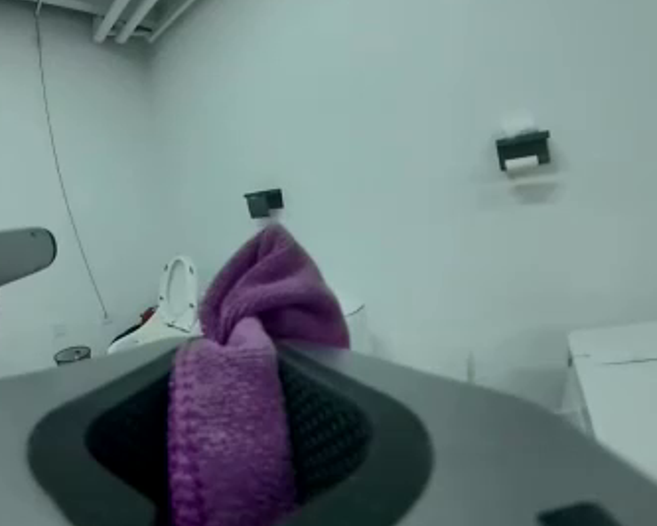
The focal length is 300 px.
Question: Estimate the real-world distance between the surface at (379, 115) and the surface at (218, 192). In feet, please. Round it. Format: JSON
Answer: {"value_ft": 4}

Question: If I drew a straight line from the surface at (397, 48) to the surface at (456, 339), how long would it be in feet? Round it. Format: JSON
Answer: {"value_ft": 4}

Question: Tell me the distance from the viewpoint to the surface at (218, 192). In feet, please. Round it. Format: JSON
Answer: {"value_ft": 6}

